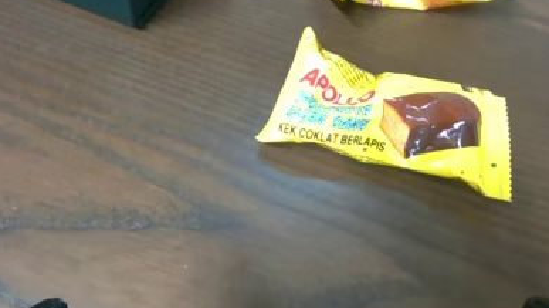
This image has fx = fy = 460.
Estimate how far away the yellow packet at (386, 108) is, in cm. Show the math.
True size ~ 10.2 cm
Endpoints: (284, 84), (508, 138)
Size in pixels = sqrt((508 - 284)**2 + (138 - 84)**2) = 230 px
Distance from the camera = focal length * true size / size in pixels = 460 * 10.2 / 230 = 20.4 cm
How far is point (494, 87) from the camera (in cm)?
24.4
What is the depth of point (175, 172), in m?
0.196
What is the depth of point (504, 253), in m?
0.200
